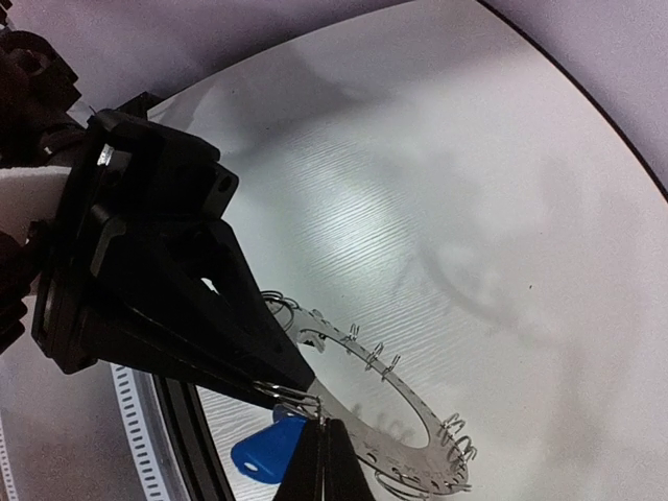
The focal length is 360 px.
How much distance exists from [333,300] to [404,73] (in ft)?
1.22

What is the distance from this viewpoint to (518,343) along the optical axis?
13.52 inches

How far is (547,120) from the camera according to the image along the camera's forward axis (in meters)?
0.43

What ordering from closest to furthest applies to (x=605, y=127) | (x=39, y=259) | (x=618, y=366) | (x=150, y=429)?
1. (x=39, y=259)
2. (x=618, y=366)
3. (x=150, y=429)
4. (x=605, y=127)

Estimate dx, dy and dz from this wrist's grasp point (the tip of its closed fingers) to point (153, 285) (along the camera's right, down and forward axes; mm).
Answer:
(-49, -42, 1)

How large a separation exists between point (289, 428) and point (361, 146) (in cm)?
42.4

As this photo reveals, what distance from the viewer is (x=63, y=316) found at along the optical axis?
92 millimetres

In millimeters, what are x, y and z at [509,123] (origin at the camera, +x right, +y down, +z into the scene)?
(266, -184, 444)

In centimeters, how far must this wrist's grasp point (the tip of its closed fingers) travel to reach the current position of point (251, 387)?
2.8

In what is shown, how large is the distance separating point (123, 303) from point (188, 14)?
2.089 feet

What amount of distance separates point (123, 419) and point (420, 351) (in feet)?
1.28

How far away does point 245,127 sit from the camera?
0.53 m

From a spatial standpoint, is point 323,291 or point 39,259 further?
point 323,291

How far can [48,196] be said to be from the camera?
9.3 cm

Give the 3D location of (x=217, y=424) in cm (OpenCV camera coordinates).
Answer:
(-12.5, 20.2, 37.3)

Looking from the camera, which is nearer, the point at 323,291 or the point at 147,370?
the point at 147,370

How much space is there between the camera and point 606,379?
303 mm

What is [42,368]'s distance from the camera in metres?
0.44

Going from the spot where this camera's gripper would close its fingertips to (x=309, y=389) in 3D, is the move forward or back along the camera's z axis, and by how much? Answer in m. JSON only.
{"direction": "forward", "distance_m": 0.023}

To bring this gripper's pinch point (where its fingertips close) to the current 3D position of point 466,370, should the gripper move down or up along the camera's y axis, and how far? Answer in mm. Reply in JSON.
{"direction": "down", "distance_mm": 74}

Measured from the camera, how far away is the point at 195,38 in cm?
56.4

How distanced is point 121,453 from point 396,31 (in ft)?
2.63

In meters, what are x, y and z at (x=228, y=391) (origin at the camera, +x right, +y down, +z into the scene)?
(-0.031, 0.045, 0.105)

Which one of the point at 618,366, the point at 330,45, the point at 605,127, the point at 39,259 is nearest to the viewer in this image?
the point at 39,259

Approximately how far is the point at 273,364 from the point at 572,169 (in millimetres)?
484

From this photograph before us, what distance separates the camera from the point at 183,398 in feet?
1.28

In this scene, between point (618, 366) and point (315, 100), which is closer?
point (618, 366)
